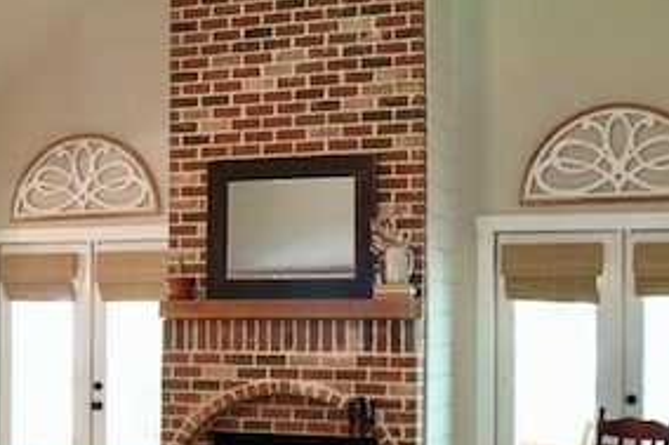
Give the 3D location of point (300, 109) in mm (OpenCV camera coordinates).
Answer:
(-193, -619, 6905)

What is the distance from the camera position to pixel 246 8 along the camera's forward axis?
23.1 feet

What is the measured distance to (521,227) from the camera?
730cm

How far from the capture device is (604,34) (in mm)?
7234

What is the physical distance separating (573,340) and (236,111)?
234 centimetres

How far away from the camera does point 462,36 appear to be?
7.45 meters

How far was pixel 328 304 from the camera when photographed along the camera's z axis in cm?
659

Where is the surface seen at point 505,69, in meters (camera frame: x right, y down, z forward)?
(0.99, -0.88, 7.41)

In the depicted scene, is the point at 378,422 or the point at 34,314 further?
the point at 34,314

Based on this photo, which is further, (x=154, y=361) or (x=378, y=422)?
(x=154, y=361)

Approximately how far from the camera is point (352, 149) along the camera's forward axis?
6774 millimetres

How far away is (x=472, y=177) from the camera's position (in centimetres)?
739

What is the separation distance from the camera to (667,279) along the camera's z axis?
23.0 ft

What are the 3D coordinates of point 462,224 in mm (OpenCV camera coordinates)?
(748, 19, 7364)

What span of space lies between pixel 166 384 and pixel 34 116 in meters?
2.36

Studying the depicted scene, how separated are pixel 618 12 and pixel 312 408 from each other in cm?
281

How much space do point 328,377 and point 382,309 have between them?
53 cm

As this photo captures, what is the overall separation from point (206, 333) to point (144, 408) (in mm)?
1225

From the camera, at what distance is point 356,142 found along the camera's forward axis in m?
6.77

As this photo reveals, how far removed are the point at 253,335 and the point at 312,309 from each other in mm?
424
